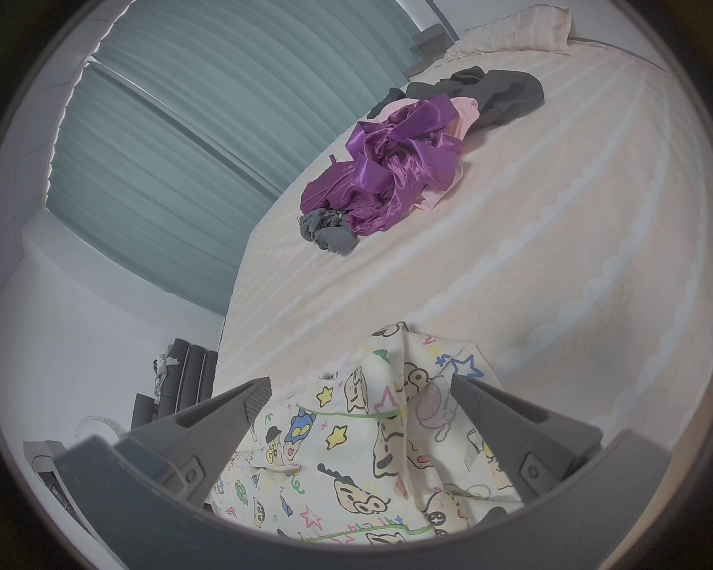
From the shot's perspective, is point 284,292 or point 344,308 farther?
point 284,292

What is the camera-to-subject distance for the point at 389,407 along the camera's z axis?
101 mm

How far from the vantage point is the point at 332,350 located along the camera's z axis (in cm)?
22.9

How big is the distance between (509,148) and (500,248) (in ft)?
0.556

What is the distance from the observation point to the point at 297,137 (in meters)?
1.133

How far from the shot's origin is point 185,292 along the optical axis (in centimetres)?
165.2

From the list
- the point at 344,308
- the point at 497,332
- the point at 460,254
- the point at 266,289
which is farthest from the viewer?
the point at 266,289

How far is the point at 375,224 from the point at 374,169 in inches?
3.04

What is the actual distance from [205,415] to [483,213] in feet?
0.845

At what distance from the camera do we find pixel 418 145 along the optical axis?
0.564 ft

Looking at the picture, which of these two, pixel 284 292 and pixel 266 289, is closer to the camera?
pixel 284 292

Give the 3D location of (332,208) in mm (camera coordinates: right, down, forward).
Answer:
(-47, -151, 358)

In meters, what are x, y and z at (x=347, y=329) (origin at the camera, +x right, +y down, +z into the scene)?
(-0.011, 0.053, 0.229)

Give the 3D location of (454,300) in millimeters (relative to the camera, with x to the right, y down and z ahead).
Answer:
(88, 13, 161)

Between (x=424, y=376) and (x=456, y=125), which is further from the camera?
(x=456, y=125)

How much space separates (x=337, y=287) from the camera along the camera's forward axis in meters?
0.278

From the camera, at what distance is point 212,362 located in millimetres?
1591

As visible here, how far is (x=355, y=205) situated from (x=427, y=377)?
0.901 ft

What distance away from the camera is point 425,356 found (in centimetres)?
14.2

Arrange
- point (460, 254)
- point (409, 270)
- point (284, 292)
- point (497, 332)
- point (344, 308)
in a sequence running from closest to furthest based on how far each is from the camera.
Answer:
point (497, 332) < point (460, 254) < point (409, 270) < point (344, 308) < point (284, 292)

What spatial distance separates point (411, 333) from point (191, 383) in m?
2.076

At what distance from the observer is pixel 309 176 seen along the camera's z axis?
815 mm

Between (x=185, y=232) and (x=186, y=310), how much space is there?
34.63 inches
